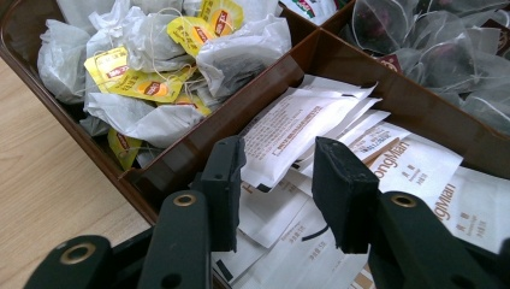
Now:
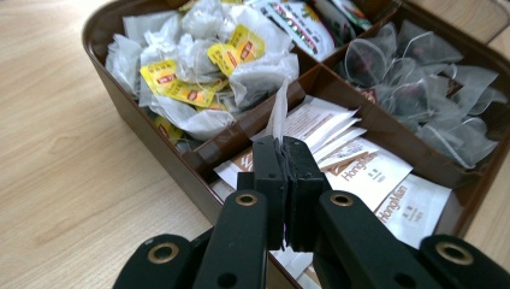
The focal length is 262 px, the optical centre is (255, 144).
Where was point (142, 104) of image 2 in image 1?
[86, 107]
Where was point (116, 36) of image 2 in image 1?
[48, 22]
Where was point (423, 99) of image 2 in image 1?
[465, 61]
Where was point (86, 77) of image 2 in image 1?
hidden
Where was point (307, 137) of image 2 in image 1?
[311, 130]
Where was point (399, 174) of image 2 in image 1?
[445, 168]
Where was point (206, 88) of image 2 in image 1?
[170, 77]
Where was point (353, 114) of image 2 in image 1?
[368, 94]
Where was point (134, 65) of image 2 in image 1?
[74, 57]
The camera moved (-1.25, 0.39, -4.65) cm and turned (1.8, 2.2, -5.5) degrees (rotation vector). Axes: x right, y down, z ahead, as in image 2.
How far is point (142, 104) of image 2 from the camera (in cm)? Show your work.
Match in image 1: (86, 107)
Lens distortion: small
With the camera's turn undone = (86, 107) rotated by (-1.8, -2.2, 5.5) degrees = (76, 98)
Shift in x = 76 − 142 = -66 px
Pixels from centre = 76 − 255 = -179 px
Depth = (focal length × move right − pixels from centre × move ahead) ÷ shift = (262 × (-1.25) − (-179) × (-4.65)) ÷ (-66) = (-327.5 − 832.35) ÷ (-66) = -1159.85 ÷ (-66) = 17.6 cm
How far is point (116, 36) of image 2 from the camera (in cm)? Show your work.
Match in image 1: (48, 22)
Lens distortion: small
With the camera's turn undone = (48, 22) rotated by (-1.8, -2.2, 5.5) degrees = (47, 8)
Shift in x = 47 − 116 = -69 px
Pixels from centre = 47 − 255 = -208 px
Depth = (focal length × move right − pixels from centre × move ahead) ÷ shift = (262 × (-1.25) − (-208) × (-4.65)) ÷ (-69) = (-327.5 − 967.2) ÷ (-69) = -1294.7 ÷ (-69) = 18.8 cm
